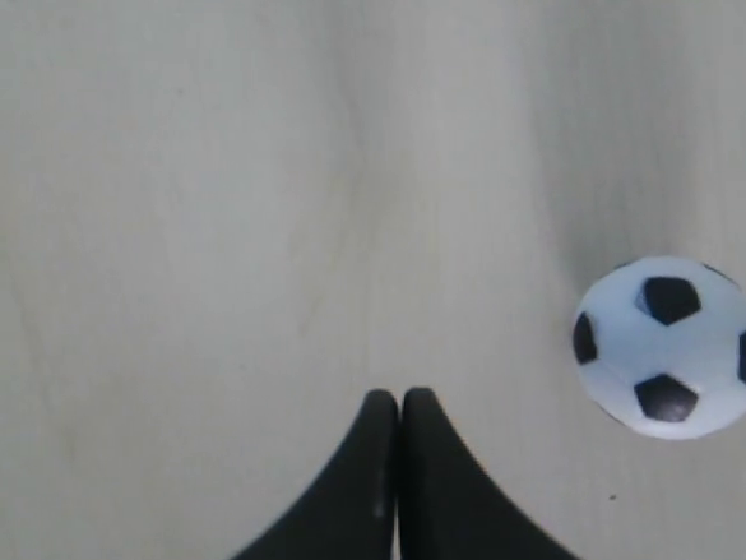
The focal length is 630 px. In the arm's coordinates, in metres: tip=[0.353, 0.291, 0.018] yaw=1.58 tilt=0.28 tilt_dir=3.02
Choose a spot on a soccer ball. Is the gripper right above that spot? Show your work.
Soccer ball: at (670, 348)
Spot straight below the gripper: (398, 399)
Offset right in the image ~ 0.045 m
Offset up in the image ~ 0.020 m
Image right, in the arm's axes = (cos(yaw), sin(yaw)) = (cos(1.58), sin(1.58)) = (-0.009, 1.000)
Image up, in the arm's axes = (-sin(yaw), cos(yaw)) = (-1.000, -0.009)
Move = offset right * image right + offset up * image up = 0.045 * (-0.009, 1.000) + 0.020 * (-1.000, -0.009) = (-0.020, 0.045) m
Target = tip + move = (0.353, 0.291) + (-0.020, 0.045) = (0.333, 0.336) m
Length of the move = sqrt((-0.020)**2 + 0.045**2) = 0.049 m
Lined up (within 0.02 m)? 0.049 >= 0.02, so no
